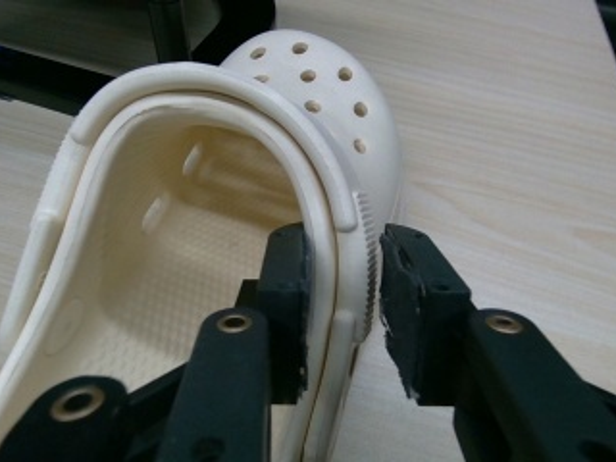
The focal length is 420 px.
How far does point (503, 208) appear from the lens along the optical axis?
228 mm

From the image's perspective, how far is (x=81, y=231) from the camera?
11.0 centimetres

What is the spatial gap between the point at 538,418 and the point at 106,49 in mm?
321

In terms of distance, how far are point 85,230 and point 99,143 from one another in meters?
0.02

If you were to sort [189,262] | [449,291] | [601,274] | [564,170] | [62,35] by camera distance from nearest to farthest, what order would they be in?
1. [449,291]
2. [189,262]
3. [601,274]
4. [564,170]
5. [62,35]

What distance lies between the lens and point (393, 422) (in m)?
0.16

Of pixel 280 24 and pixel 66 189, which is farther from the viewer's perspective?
pixel 280 24

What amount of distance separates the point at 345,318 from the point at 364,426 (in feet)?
0.27

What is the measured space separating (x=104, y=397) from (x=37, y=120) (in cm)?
23.6

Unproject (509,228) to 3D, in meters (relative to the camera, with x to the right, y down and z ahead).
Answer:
(0.106, -0.002, 0.220)

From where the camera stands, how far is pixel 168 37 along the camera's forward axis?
0.630ft

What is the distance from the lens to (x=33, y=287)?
0.11m

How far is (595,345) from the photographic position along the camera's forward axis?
184 mm

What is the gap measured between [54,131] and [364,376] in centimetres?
21.0

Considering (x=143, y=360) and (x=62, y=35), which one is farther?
(x=62, y=35)

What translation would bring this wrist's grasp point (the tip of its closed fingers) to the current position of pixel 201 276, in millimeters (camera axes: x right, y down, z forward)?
(-54, 13, 64)

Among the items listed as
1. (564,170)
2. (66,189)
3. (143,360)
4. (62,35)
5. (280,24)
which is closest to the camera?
(66,189)

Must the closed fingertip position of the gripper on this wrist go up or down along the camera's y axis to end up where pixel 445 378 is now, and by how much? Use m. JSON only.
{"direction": "down", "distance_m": 0.021}

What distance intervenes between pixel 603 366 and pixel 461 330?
0.492 feet

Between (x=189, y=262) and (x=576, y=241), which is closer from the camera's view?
(x=189, y=262)

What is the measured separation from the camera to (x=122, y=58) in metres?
0.28

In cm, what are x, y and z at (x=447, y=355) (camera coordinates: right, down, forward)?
(2.5, 2.2, 7.5)

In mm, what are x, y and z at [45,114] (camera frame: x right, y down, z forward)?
(-152, -67, 241)

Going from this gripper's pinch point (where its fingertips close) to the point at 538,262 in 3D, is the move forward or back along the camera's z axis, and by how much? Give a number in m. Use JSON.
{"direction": "forward", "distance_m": 0.096}

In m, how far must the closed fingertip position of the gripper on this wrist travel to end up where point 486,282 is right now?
0.12

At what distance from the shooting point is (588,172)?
0.25 meters

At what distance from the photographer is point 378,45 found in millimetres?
319
